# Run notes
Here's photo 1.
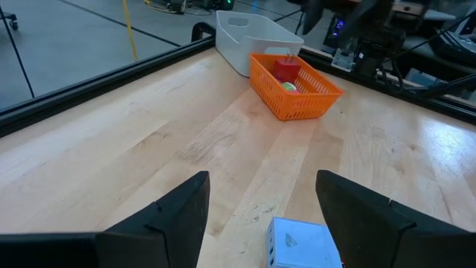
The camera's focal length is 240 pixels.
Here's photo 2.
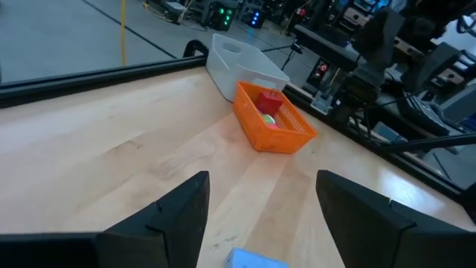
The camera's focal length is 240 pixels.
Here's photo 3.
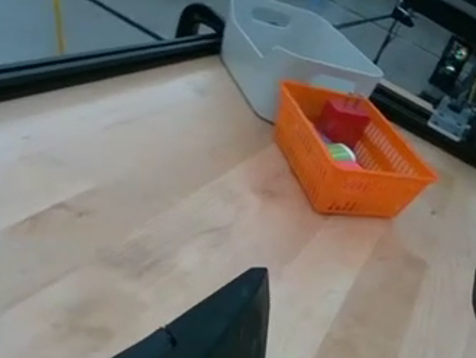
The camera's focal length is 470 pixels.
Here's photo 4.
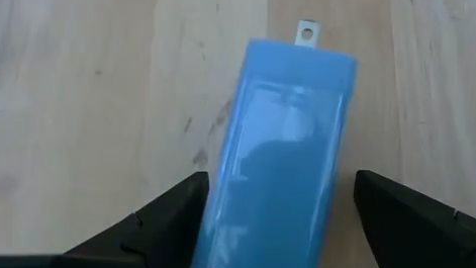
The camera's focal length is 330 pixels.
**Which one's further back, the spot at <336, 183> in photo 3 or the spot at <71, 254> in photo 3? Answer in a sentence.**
Seen from the camera, of the spot at <336, 183> in photo 3 and the spot at <71, 254> in photo 3 the further one is the spot at <336, 183> in photo 3.

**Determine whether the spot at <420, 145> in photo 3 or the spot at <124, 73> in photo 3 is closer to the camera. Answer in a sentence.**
Measured from the camera, the closer of the spot at <420, 145> in photo 3 and the spot at <124, 73> in photo 3 is the spot at <124, 73> in photo 3.

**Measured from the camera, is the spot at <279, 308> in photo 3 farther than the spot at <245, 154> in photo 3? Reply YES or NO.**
NO.

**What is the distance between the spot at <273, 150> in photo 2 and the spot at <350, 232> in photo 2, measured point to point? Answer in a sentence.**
distance from the spot at <273, 150> in photo 2 to the spot at <350, 232> in photo 2 is roughly 33.4 cm

